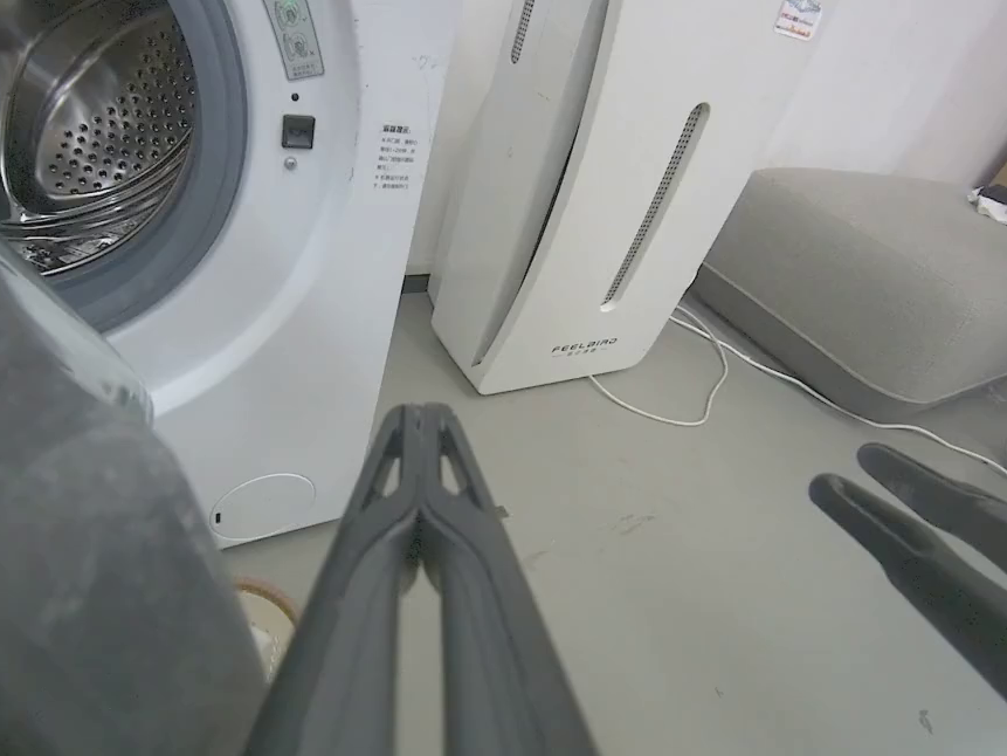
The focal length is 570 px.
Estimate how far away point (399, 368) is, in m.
0.999
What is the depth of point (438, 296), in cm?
106.0
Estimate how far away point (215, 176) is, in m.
0.395
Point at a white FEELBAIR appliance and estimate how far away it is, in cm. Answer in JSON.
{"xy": [649, 66], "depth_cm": 62.6}
